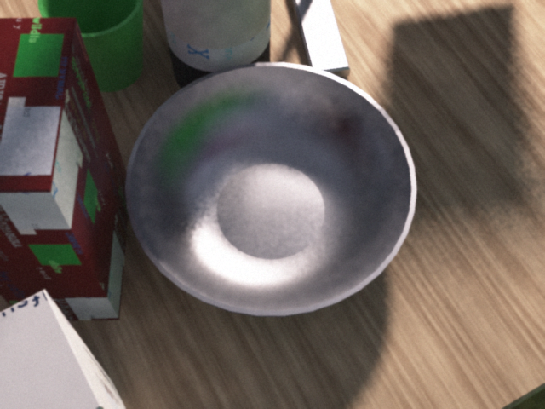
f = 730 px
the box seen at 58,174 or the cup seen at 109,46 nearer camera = box
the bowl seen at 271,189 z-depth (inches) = 20.3
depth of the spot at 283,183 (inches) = 20.4
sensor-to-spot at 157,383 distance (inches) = 17.9
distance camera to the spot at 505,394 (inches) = 17.9
